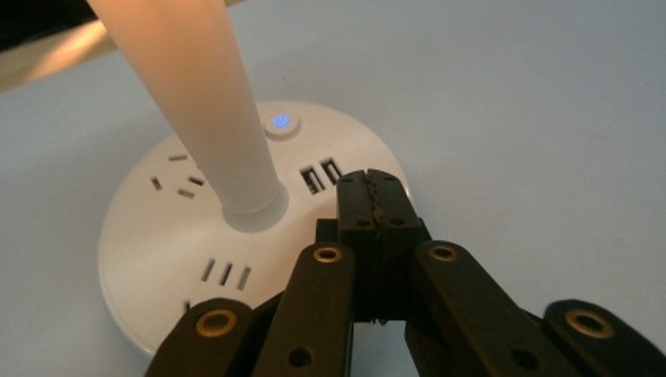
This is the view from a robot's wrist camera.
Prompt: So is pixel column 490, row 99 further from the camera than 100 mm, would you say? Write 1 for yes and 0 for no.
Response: 1

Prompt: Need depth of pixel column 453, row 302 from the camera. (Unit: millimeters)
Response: 59 mm

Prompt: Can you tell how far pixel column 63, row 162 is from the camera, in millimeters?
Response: 178 mm

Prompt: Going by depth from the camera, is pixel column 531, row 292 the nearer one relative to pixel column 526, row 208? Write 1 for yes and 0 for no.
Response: 1

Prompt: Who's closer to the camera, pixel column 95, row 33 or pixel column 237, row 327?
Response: Pixel column 237, row 327

